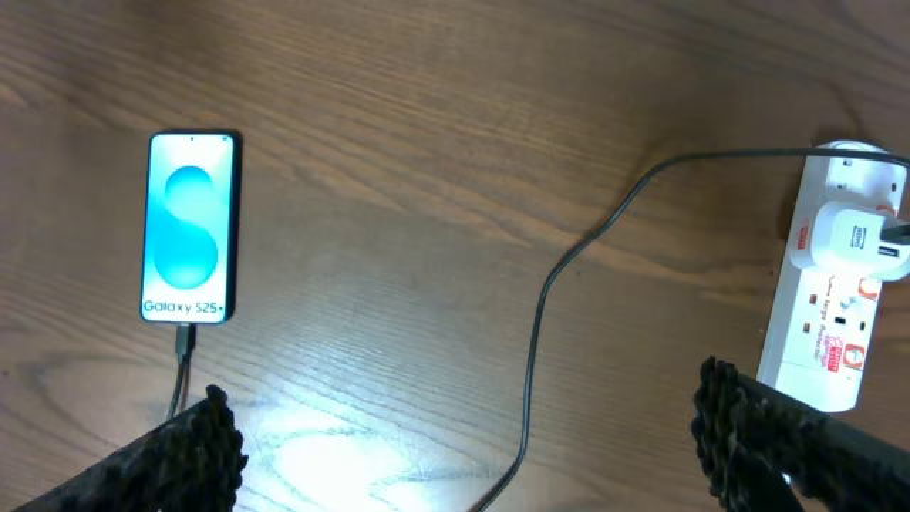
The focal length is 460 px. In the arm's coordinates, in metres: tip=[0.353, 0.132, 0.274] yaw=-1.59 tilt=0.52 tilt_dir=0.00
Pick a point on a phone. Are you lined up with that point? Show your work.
Phone: pixel (194, 155)
Spot straight below the gripper: (456, 329)
Offset right in the image ≈ -0.218 m
Offset up in the image ≈ 0.141 m
Image right, in the arm's axes = (cos(yaw), sin(yaw)) = (cos(-1.59), sin(-1.59)) = (-0.019, -1.000)
Image up, in the arm's axes = (-sin(yaw), cos(yaw)) = (1.000, -0.019)
Move = offset right × image right + offset up × image up = -0.218 × (-0.019, -1.000) + 0.141 × (1.000, -0.019) = (0.145, 0.215) m
Goal = tip + move = (0.353, 0.132) + (0.145, 0.215) = (0.498, 0.347) m
Distance to move = √(0.145² + 0.215²) = 0.259 m
Lined up (within 0.02 m)? 0.259 ≥ 0.02, so no
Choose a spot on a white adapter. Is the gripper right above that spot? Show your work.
White adapter: pixel (839, 263)
Spot straight below the gripper: (456, 329)
Offset right in the image ≈ 0.264 m
Offset up in the image ≈ 0.051 m
Image right, in the arm's axes = (cos(yaw), sin(yaw)) = (cos(-1.59), sin(-1.59)) = (-0.019, -1.000)
Image up, in the arm's axes = (-sin(yaw), cos(yaw)) = (1.000, -0.019)
Move = offset right × image right + offset up × image up = 0.264 × (-0.019, -1.000) + 0.051 × (1.000, -0.019) = (0.046, -0.265) m
Goal = tip + move = (0.353, 0.132) + (0.046, -0.265) = (0.399, -0.133) m
Distance to move = √(0.046² + (-0.265)²) = 0.269 m
Lined up (within 0.02 m)? 0.269 ≥ 0.02, so no
